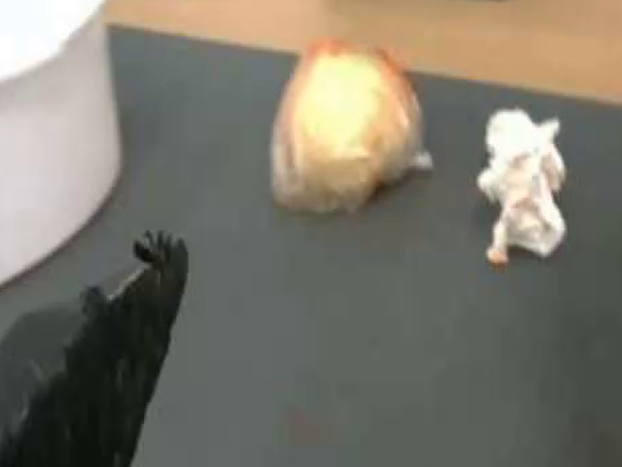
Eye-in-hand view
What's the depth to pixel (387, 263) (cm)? Looks like 34.4 centimeters.
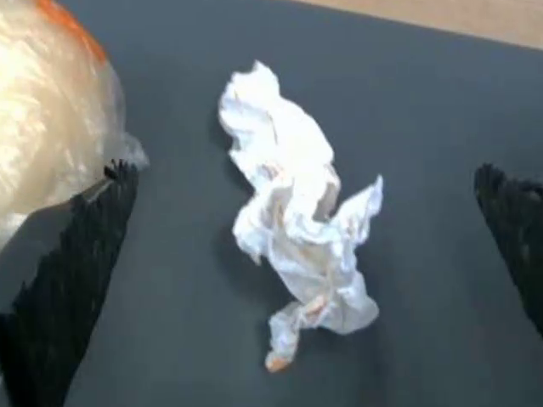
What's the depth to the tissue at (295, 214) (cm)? Looks like 12.9 centimeters.
